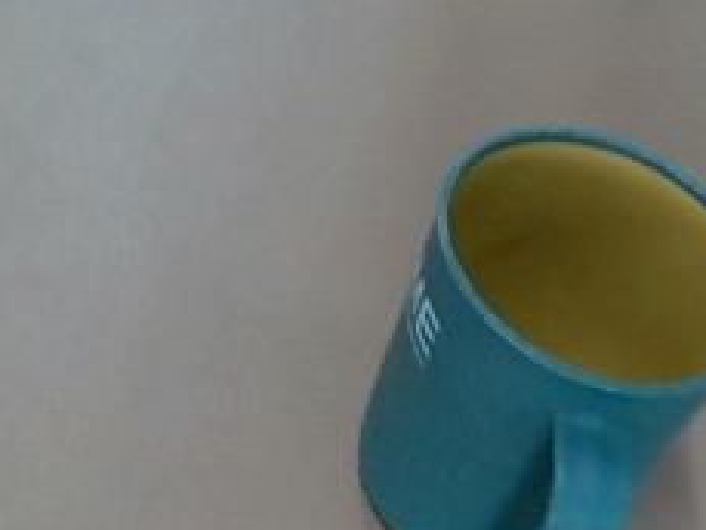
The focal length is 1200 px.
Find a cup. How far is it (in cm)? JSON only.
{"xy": [587, 291], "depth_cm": 31.8}
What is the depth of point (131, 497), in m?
0.317
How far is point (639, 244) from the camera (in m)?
0.306
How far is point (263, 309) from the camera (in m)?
0.367
